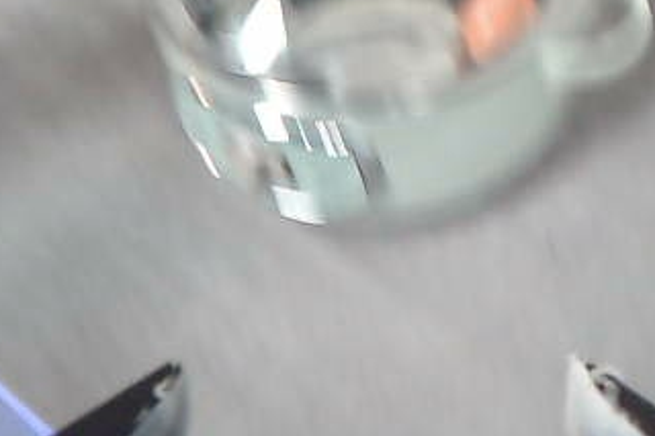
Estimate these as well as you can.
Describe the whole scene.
A shiny, pale green container with a rounded handle or tab on its right side sits on a plain grey surface, with something orange visible at its upper right. The tips of two gripper fingers show at the bottom corners, and the image is rather blurry.
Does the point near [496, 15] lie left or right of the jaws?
right
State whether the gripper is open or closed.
Open
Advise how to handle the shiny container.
Grip it gently and keep it level.
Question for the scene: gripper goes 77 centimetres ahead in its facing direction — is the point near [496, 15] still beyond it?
nope
